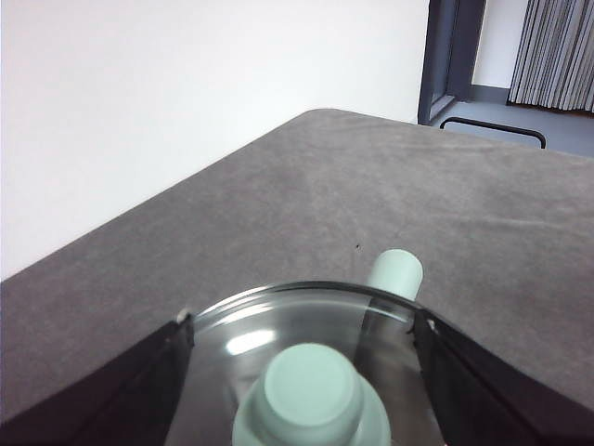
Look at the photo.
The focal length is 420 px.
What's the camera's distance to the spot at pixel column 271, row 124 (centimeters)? 74cm
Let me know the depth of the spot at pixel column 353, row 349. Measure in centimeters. 19cm
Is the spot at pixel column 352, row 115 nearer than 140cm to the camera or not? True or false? True
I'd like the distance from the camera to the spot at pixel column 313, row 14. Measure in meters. 0.75m
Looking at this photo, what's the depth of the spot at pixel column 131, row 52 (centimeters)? 48cm
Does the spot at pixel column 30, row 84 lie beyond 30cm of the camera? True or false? True
